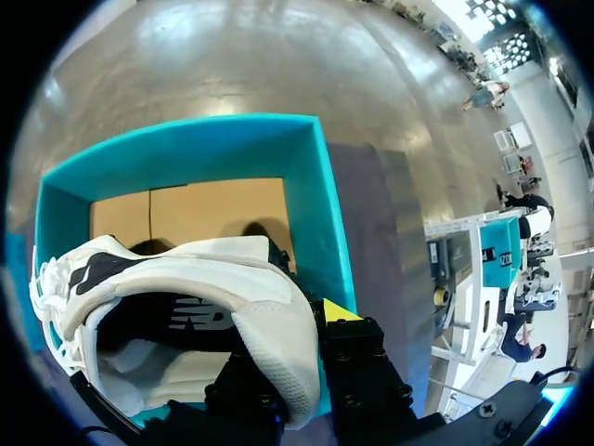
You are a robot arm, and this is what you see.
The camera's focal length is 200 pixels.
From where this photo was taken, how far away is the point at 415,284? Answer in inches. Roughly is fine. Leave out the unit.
15

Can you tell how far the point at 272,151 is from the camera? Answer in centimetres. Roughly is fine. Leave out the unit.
21

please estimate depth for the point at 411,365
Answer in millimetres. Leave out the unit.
351

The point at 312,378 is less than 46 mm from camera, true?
No

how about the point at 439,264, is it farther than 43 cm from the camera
Yes

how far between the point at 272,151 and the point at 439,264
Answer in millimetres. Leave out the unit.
1006

